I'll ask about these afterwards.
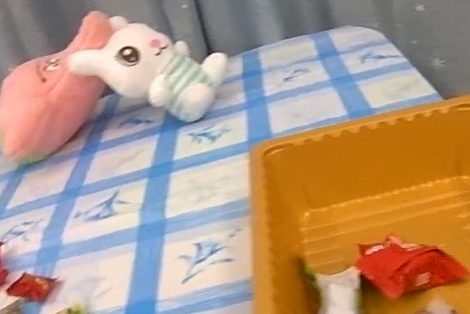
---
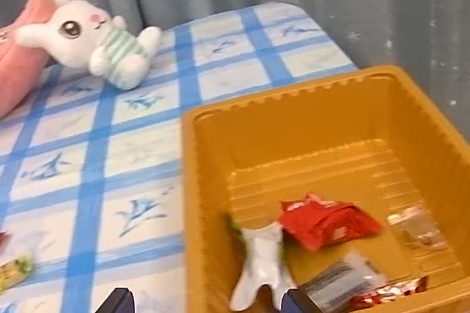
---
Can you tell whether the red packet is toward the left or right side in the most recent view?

right

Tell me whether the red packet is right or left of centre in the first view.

right

